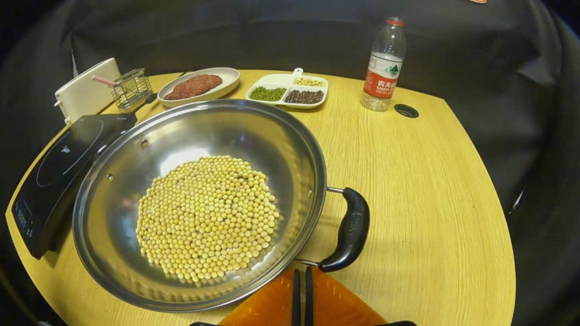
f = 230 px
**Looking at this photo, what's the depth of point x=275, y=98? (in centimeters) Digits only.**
40.9

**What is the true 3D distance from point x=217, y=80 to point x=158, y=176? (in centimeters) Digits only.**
34.9

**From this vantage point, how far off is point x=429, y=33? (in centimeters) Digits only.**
35.1

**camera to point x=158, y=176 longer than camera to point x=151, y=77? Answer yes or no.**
no

